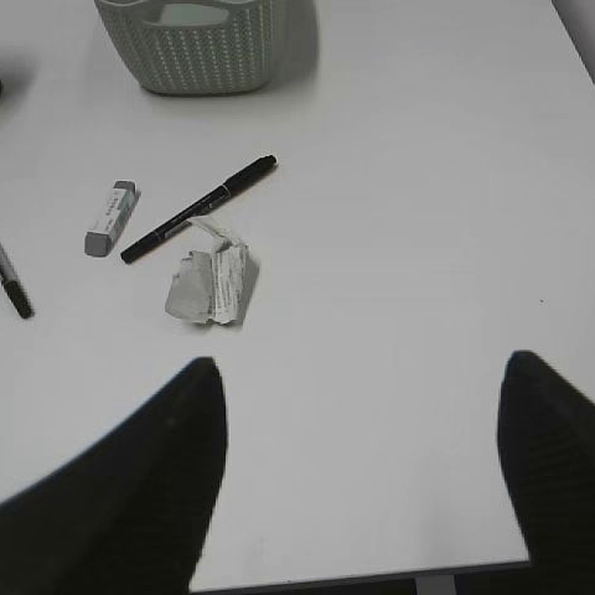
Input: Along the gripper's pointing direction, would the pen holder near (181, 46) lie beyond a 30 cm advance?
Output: yes
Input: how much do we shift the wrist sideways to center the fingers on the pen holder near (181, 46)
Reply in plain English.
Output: 13.7 cm to the left, roughly.
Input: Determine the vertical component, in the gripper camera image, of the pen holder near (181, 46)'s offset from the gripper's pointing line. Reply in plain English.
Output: Nudge it 3.8 cm up.
